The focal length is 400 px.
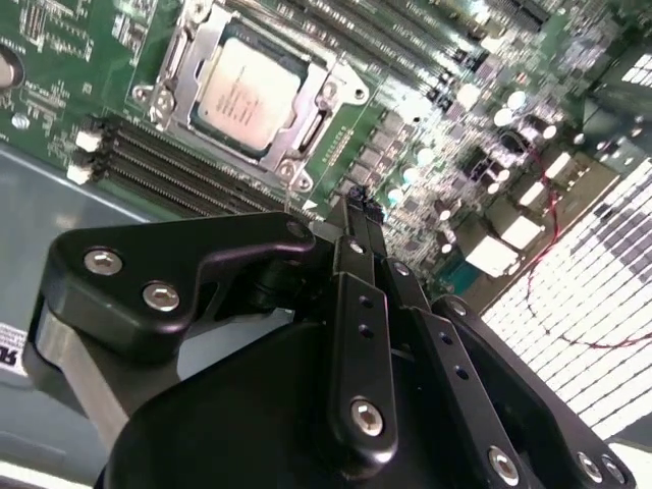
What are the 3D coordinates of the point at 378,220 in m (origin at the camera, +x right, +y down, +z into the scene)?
(0.021, -0.008, 0.155)

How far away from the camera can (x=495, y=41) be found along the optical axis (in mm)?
169

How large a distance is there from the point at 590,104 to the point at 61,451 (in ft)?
0.863

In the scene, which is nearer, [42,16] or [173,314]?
[173,314]

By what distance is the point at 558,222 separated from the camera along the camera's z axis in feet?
0.657

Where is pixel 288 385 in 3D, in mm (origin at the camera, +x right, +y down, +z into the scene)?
(-6, 26, 72)

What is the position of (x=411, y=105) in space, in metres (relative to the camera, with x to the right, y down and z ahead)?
(0.043, -0.069, 0.201)

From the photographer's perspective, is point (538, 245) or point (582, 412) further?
point (538, 245)

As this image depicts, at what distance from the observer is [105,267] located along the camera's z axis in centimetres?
7.0

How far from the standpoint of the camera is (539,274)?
0.646 ft

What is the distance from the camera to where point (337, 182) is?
0.733 ft

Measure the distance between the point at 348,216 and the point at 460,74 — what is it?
0.095 m

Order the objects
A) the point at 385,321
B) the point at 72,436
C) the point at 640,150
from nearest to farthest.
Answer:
1. the point at 385,321
2. the point at 72,436
3. the point at 640,150

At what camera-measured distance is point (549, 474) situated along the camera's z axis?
79 millimetres

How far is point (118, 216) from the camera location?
224mm

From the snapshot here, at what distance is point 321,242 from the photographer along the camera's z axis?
4.81 inches

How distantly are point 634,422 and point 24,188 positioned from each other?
279mm

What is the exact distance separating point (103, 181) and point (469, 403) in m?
0.222

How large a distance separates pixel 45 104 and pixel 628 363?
0.935ft

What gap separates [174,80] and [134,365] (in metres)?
0.165

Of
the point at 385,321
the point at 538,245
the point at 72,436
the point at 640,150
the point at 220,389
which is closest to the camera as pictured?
the point at 220,389

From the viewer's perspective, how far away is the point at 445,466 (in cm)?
6.9
